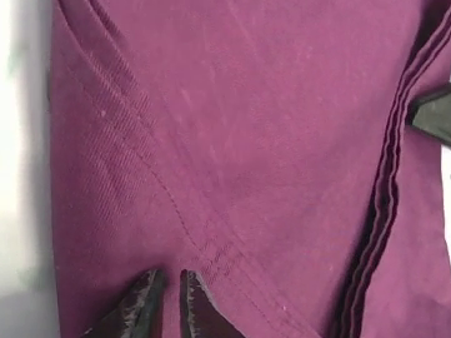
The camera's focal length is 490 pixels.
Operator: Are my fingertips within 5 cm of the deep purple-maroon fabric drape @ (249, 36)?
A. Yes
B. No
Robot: B
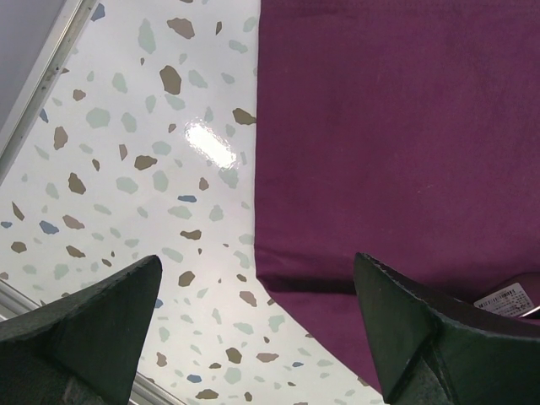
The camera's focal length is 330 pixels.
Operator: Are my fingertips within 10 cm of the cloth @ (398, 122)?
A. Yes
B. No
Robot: B
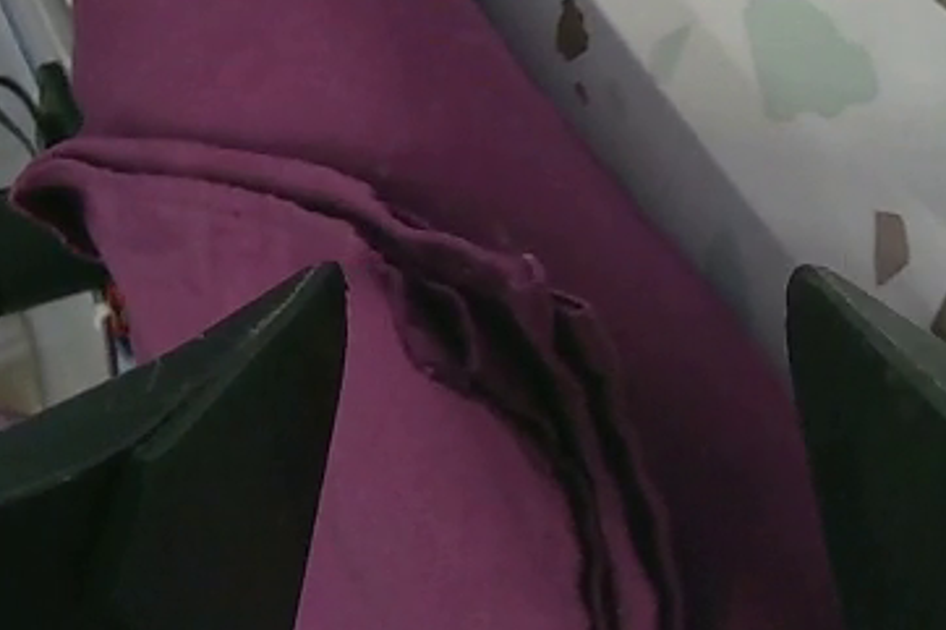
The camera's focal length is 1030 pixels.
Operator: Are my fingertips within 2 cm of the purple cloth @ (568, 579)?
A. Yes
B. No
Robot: B
